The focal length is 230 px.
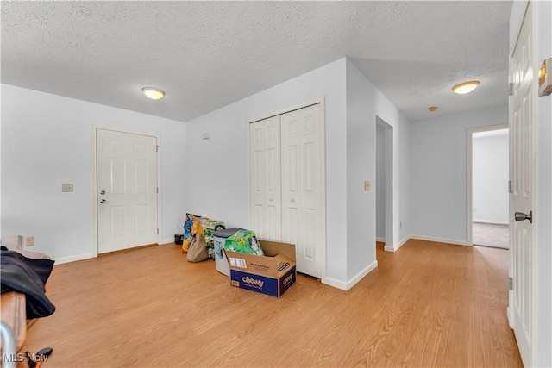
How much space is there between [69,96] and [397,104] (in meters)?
4.96

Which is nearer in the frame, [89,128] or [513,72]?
[513,72]

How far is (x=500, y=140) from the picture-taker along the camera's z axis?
232 inches

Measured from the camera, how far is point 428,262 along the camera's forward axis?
322 centimetres

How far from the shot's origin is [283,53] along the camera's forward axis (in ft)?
7.49

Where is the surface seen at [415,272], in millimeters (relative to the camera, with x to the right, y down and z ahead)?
(1711, 1091, 2857)

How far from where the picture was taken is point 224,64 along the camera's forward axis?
2.50 metres

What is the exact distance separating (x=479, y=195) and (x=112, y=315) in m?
8.11

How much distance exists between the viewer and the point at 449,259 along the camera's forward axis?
10.9 feet

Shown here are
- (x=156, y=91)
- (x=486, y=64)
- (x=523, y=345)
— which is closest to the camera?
(x=523, y=345)

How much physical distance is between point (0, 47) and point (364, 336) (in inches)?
156

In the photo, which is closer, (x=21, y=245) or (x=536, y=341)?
(x=536, y=341)

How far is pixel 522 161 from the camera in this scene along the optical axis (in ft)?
4.68

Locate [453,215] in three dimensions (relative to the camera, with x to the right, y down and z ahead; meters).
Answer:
(3.22, 0.58, 4.23)

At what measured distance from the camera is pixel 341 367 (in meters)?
1.41

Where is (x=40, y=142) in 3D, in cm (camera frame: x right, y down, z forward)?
(-320, -56, 317)

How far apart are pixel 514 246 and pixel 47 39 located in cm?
408

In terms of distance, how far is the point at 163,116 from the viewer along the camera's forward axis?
4.36m

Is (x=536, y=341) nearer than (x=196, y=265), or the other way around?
(x=536, y=341)

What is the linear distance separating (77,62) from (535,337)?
13.5 ft

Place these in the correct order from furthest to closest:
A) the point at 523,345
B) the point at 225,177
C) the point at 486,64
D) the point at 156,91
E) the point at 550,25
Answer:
the point at 225,177, the point at 156,91, the point at 486,64, the point at 523,345, the point at 550,25

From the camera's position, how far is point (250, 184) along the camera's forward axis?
3381 mm

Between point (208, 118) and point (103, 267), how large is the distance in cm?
276
